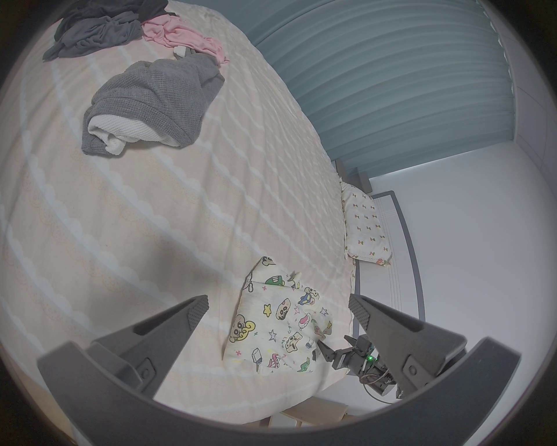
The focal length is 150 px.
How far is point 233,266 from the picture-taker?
0.243 metres

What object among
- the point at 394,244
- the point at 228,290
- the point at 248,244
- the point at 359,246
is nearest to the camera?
the point at 228,290

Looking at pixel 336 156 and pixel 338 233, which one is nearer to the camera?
pixel 338 233

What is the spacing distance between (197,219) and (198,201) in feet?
0.094

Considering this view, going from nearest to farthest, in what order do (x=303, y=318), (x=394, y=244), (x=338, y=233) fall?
1. (x=303, y=318)
2. (x=338, y=233)
3. (x=394, y=244)

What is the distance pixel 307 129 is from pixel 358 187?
874mm

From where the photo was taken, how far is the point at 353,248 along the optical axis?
2.860ft

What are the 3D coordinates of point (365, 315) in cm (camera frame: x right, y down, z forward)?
(5.2, 5.4, 7.2)

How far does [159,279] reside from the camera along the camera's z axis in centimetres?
15.0

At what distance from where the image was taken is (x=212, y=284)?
0.673 ft

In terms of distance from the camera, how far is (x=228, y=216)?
25.5 centimetres

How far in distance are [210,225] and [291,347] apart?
0.950 ft

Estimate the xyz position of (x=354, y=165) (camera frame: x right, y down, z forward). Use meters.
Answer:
(0.851, -0.644, 1.491)

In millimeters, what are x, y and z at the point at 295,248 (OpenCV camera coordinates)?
(50, 69, 413)

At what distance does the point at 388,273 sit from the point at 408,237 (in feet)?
1.089

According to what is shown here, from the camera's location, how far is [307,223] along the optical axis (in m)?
0.503

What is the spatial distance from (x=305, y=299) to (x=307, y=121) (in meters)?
1.017

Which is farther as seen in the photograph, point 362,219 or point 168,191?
point 362,219

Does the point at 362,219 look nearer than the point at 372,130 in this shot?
Yes

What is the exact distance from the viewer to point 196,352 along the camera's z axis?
153 mm

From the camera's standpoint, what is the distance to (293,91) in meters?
1.013

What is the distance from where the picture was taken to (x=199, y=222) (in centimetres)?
21.1

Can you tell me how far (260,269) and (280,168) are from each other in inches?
12.10
